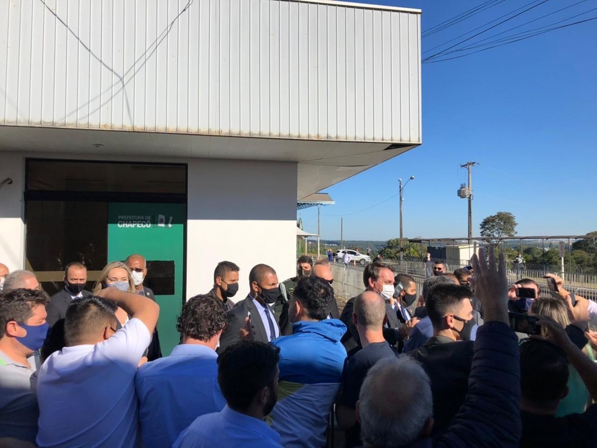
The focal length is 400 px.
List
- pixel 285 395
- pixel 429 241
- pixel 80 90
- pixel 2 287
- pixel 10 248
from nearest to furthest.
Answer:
1. pixel 285 395
2. pixel 2 287
3. pixel 80 90
4. pixel 10 248
5. pixel 429 241

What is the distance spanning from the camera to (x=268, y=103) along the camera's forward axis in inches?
212

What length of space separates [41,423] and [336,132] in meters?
4.53

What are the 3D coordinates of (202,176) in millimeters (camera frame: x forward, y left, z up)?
(6552, 1581, 785)

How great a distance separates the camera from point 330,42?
5.57 m

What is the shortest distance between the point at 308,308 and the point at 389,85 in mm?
4119

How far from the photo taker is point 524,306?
4303 mm

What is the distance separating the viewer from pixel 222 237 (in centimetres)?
654

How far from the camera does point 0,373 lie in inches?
81.5

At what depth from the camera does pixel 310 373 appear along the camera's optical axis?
2.32m

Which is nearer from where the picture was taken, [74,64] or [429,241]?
[74,64]

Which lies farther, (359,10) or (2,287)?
(359,10)

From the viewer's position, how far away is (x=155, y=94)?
16.9 ft

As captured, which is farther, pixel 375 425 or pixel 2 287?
pixel 2 287

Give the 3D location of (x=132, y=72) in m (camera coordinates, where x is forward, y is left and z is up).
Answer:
(5.11, 2.13, 1.94)

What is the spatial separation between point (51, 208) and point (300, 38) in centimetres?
472

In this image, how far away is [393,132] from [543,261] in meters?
8.11

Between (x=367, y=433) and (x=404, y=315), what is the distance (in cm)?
385

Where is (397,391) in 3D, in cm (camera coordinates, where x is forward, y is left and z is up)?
(135, -34, -57)

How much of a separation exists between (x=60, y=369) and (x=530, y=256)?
41.5ft

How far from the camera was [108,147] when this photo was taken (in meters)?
5.84

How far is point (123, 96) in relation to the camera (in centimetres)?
506

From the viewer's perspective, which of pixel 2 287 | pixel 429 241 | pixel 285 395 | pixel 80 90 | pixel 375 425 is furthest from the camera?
pixel 429 241
